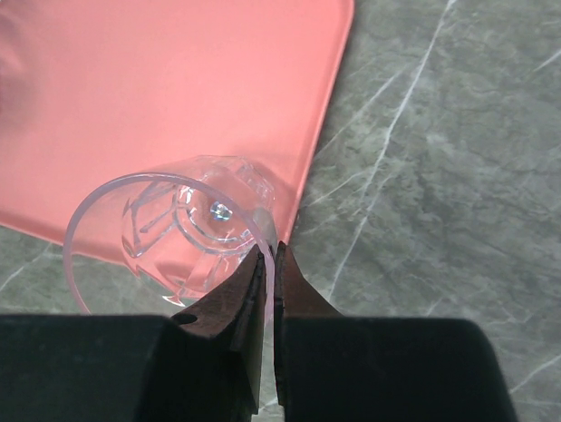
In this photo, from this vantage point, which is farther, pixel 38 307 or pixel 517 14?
pixel 38 307

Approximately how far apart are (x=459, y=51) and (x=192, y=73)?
16.6 cm

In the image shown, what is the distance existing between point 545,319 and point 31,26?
39.2 centimetres

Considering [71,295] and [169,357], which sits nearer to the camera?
[169,357]

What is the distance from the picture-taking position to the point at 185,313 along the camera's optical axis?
0.079 m

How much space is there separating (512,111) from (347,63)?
0.103 metres

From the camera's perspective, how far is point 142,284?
0.257 meters

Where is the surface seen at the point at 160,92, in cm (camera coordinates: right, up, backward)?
(-8.0, 7.9, -23.6)

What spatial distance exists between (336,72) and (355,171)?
61 millimetres

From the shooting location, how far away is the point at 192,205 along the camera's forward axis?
0.237m

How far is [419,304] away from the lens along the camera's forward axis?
0.230 meters

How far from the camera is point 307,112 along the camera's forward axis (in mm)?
223

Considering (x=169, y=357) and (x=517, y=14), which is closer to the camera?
(x=169, y=357)

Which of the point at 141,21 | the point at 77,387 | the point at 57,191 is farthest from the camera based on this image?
the point at 57,191

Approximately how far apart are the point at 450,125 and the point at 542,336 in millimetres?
145

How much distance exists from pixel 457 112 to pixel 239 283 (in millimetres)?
184

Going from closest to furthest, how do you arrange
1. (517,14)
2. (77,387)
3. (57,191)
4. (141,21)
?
(77,387) → (517,14) → (141,21) → (57,191)

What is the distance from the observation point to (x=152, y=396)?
0.032 meters

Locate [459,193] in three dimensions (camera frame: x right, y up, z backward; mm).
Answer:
(111, 11, -219)

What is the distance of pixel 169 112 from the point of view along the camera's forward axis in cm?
23.7

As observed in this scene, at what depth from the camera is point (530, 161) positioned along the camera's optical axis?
211mm

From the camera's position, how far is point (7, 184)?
262mm

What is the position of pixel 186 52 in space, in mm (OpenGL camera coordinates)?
(-61, 103, -231)
